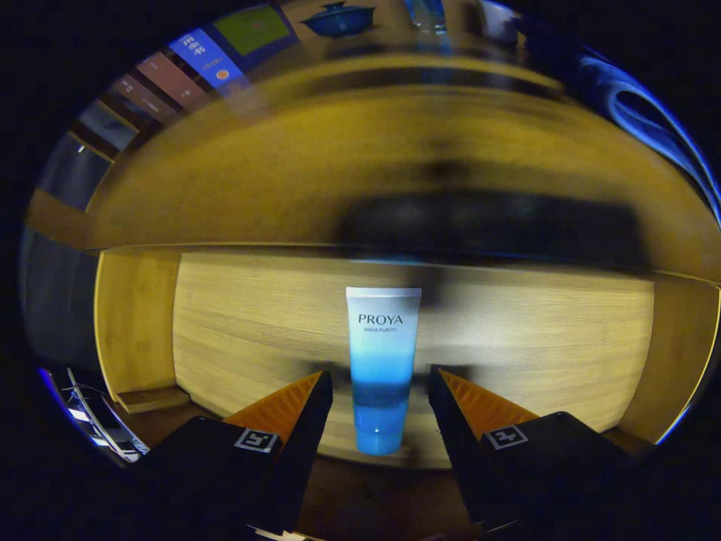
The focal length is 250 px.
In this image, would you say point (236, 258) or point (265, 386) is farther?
point (236, 258)

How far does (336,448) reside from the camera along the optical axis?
0.140 m

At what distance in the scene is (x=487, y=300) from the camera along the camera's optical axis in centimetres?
14.2

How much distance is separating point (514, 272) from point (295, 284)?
0.509ft

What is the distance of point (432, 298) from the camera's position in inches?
5.95

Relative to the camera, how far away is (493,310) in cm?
14.0

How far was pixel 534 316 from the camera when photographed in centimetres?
13.1

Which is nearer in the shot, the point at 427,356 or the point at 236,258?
the point at 427,356

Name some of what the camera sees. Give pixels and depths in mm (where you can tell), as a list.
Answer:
- cosmetic tube [381,338]: 125 mm
- blue lidded pot [340,19]
- wooden drawer [532,346]: 126 mm

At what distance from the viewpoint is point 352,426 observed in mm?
143

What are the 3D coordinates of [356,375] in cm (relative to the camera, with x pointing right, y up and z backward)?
(-0.3, -6.8, -12.9)

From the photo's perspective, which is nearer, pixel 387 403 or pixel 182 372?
pixel 387 403

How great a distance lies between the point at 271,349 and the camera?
170mm

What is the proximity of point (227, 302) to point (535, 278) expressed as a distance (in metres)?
0.240

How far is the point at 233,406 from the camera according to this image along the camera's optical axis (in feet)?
0.553

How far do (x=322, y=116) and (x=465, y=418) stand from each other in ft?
0.462

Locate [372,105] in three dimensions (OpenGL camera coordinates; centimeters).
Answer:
(0.3, 6.4, -6.5)

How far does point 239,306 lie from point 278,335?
1.85 inches
